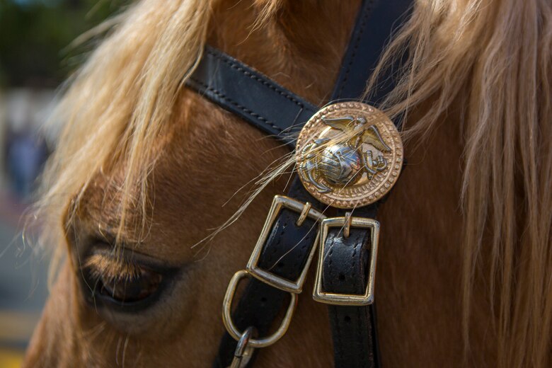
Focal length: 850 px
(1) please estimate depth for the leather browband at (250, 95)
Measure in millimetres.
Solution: 427
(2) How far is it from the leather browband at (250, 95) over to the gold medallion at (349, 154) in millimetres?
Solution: 60
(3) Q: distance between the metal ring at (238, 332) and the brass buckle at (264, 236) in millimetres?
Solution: 49
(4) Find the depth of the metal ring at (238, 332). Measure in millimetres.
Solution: 414
